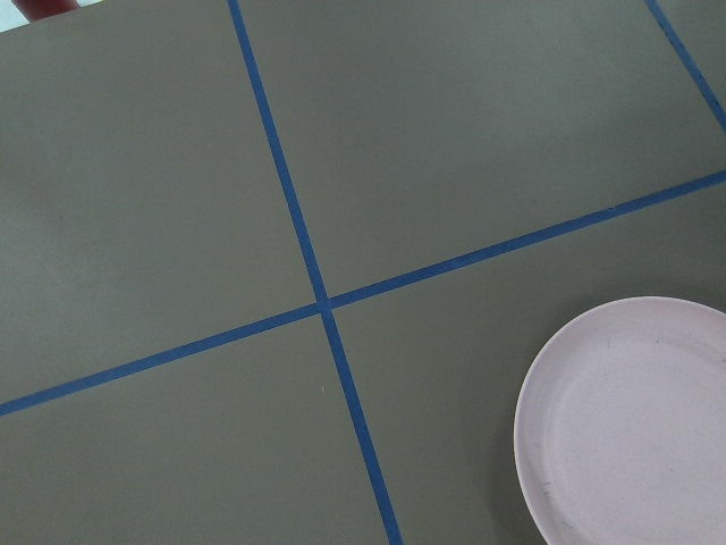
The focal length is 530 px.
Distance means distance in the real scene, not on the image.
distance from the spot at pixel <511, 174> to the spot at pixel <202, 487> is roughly 14.6 inches
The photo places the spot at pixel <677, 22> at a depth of 20.2 inches.
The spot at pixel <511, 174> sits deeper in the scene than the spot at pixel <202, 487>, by 2.5 inches.
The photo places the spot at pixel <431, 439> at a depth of 16.3 inches.
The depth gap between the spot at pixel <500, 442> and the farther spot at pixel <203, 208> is 2.8 inches.
